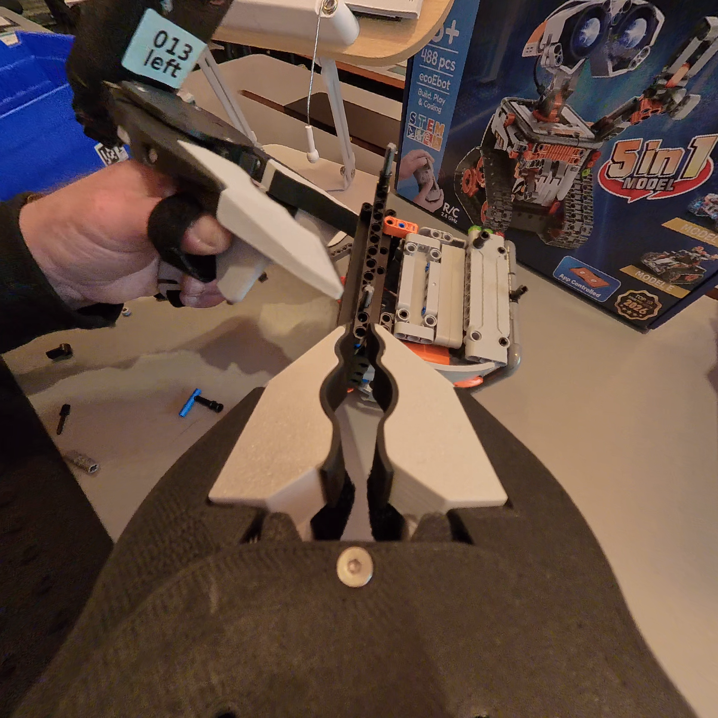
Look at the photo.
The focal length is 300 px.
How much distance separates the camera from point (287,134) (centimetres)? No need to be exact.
49 cm
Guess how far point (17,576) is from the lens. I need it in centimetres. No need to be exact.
17 cm
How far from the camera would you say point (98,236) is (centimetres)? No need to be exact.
16 cm
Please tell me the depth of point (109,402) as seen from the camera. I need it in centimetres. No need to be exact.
24 cm
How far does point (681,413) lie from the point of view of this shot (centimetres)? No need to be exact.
24 cm
